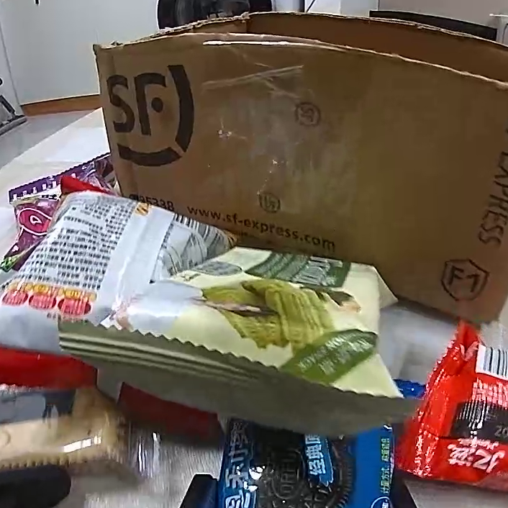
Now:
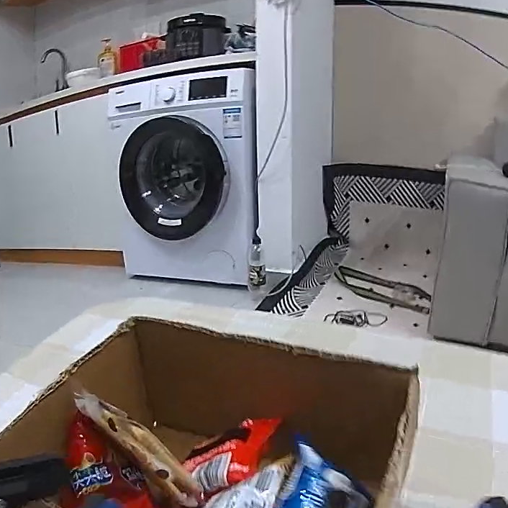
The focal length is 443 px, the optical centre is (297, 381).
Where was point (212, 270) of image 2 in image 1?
hidden
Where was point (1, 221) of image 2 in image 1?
[26, 77]
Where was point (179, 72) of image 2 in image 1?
out of view
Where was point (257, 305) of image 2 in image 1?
hidden
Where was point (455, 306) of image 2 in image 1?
hidden
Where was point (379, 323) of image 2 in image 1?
hidden
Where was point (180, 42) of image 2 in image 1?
out of view
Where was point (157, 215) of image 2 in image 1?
hidden
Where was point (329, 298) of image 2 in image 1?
hidden
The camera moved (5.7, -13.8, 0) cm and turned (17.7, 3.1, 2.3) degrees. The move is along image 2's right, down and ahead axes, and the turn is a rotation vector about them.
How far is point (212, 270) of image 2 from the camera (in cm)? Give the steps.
Match in image 1: hidden, so can't triangulate
Depth by eye ≈ 181.7 cm
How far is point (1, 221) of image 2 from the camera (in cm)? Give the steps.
Match in image 1: (26, 77)
Lens distortion: too large to triangulate
Depth by eye ≈ 213.3 cm
